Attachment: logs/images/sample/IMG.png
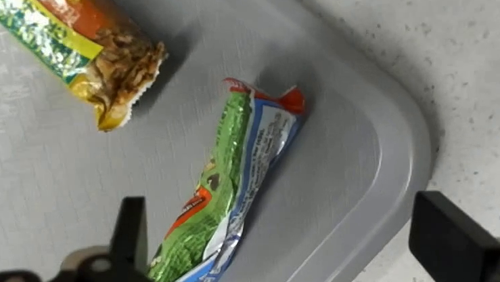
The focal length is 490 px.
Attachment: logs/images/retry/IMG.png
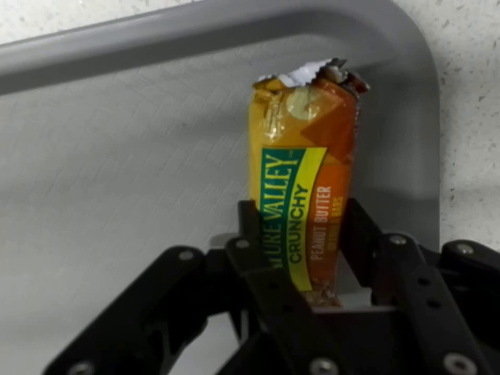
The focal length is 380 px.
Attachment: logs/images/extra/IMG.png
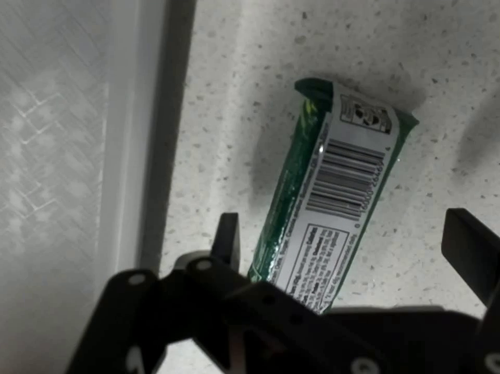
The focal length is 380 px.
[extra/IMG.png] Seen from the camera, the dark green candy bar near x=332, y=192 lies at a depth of 6 inches.
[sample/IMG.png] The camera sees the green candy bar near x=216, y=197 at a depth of 9 inches.
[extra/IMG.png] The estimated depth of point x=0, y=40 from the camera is 6 inches.
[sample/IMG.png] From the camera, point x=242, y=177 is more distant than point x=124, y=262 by 5 inches.
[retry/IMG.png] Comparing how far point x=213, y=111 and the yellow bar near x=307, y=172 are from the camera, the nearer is the yellow bar near x=307, y=172.
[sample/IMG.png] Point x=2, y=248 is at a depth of 10 inches.
